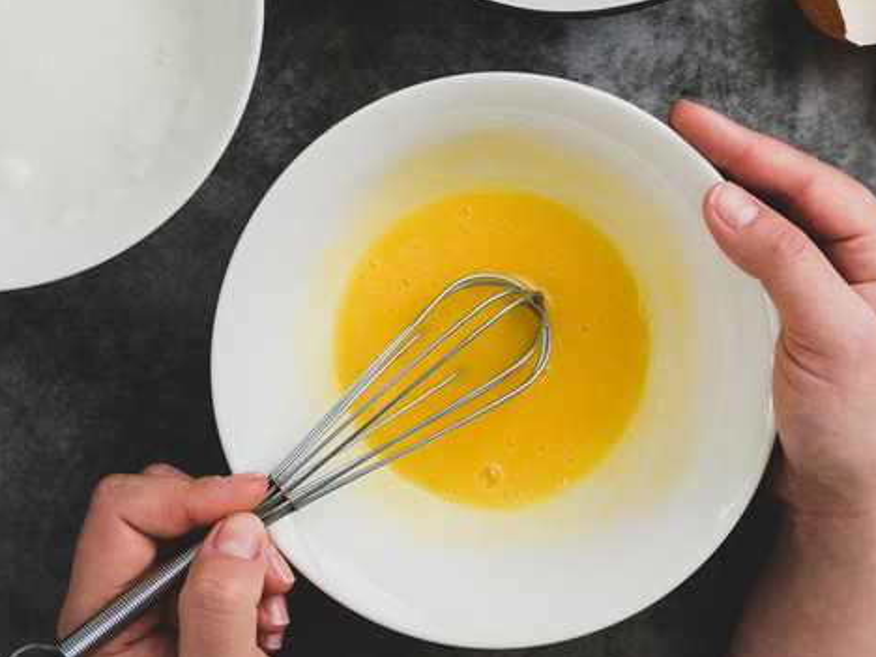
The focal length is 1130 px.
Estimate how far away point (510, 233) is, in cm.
38.0
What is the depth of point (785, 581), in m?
0.386
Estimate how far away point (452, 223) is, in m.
0.379
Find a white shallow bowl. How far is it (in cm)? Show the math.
Position in the image: (605, 506)
Opposite edges: (392, 96), (611, 624)
Span in the image = √((611 − 392)² + (624 − 96)²) = 572 px
Real span ≈ 17.8 cm
Depth = focal length × real span ÷ span in the image = 1130 × 17.8 ÷ 572 = 35.2 cm
